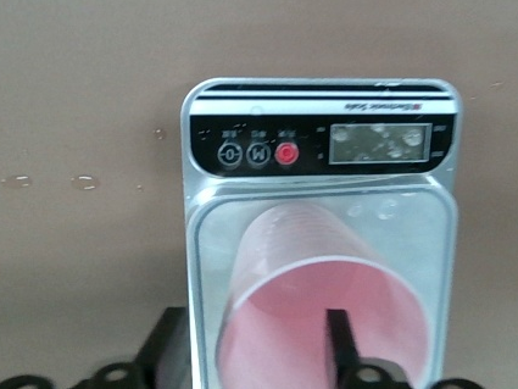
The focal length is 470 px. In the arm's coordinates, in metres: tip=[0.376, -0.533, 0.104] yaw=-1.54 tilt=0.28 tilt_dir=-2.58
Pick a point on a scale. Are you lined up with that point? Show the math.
Scale: at (358, 150)
Going straight down, the gripper lands at: (244, 247)
Gap right in the picture ≈ 0.064 m
Gap up in the picture ≈ 0.032 m
Picture right, in the arm's axes = (cos(yaw), sin(yaw)) = (cos(-1.54), sin(-1.54)) = (0.031, -1.000)
Picture up, in the arm's axes = (-sin(yaw), cos(yaw)) = (1.000, 0.031)
Move = gap right × picture right + gap up × picture up = 0.064 × (0.031, -1.000) + 0.032 × (1.000, 0.031) = (0.034, -0.063) m
Target = tip + move = (0.376, -0.533) + (0.034, -0.063) = (0.410, -0.596) m
Distance to move = √(0.034² + (-0.063)²) = 0.072 m
Lined up (within 0.02 m)? 0.072 ≥ 0.02, so no
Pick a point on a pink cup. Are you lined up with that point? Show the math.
Pink cup: at (283, 334)
Going straight down, the gripper lands at: (244, 247)
Gap right in the picture ≈ 0.016 m
Gap up in the picture ≈ -0.043 m
Picture right, in the arm's axes = (cos(yaw), sin(yaw)) = (cos(-1.54), sin(-1.54)) = (0.031, -1.000)
Picture up, in the arm's axes = (-sin(yaw), cos(yaw)) = (1.000, 0.031)
Move = gap right × picture right + gap up × picture up = 0.016 × (0.031, -1.000) + (-0.043) × (1.000, 0.031) = (-0.043, -0.017) m
Target = tip + move = (0.376, -0.533) + (-0.043, -0.017) = (0.333, -0.550) m
Distance to move = √((-0.043)² + (-0.017)²) = 0.046 m
Lined up (within 0.02 m)? 0.046 ≥ 0.02, so no
